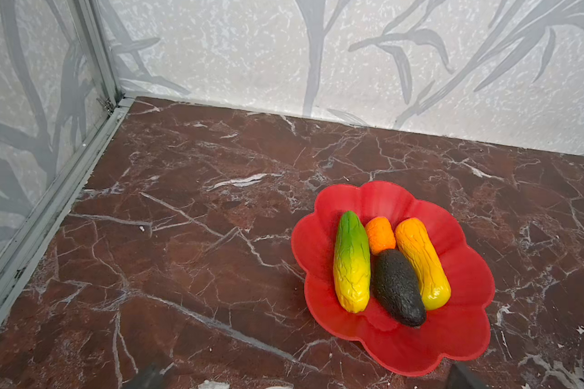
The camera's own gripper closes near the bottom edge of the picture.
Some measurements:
How far do I shift left or right to line up with the red scalloped fruit bowl at <452, 335>? A rough figure will do. Answer: Right 17 centimetres
The dark avocado at <394, 287>, left or right of the fingertips, and how much? A rough figure will do. Answer: Right 11 centimetres
How far must I push the gripper forward so the fingertips line up with the red scalloped fruit bowl at <452, 335>? A rough figure will do. Answer: Around 19 centimetres
